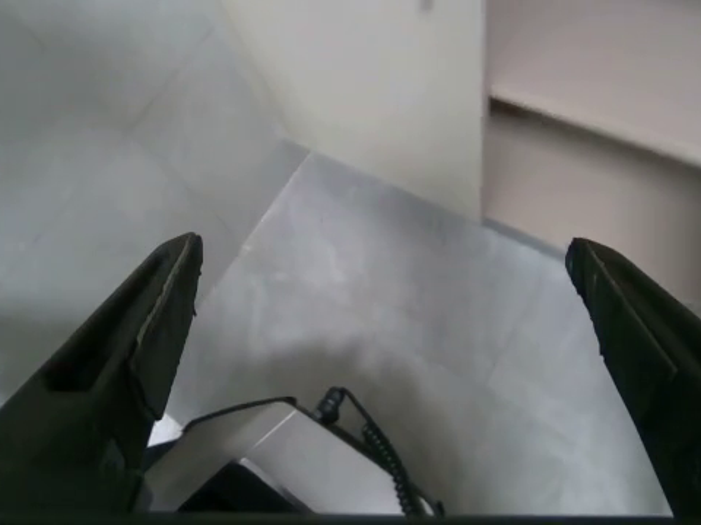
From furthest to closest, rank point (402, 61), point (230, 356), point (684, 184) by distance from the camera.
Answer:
point (230, 356), point (684, 184), point (402, 61)

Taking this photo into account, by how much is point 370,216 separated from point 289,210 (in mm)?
182

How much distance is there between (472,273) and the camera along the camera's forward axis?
2.873 feet

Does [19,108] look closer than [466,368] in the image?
Yes

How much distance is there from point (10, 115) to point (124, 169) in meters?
0.156

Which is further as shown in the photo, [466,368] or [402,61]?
[466,368]

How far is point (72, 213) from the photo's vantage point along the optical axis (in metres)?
0.629

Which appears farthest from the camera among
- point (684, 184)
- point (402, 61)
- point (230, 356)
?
point (230, 356)

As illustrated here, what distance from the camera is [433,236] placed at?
91.8 centimetres

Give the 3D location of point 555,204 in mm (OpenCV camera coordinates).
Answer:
(318, -89, 735)

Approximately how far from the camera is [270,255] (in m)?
1.023

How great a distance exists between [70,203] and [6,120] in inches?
5.21

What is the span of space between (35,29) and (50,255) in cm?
28.3

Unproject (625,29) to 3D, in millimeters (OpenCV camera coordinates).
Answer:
(306, -259, 524)

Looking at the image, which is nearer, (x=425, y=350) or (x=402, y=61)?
(x=402, y=61)

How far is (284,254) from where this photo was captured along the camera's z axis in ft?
3.324

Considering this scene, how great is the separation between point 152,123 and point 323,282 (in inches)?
17.56

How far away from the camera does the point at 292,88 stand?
0.689 meters

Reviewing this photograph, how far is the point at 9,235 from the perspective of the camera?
0.581 meters

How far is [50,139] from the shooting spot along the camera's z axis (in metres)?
0.559

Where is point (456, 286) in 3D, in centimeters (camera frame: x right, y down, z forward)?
(19.6, 4.5, 88.1)

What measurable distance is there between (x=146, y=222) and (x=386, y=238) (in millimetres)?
441

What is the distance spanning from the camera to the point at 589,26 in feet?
1.759
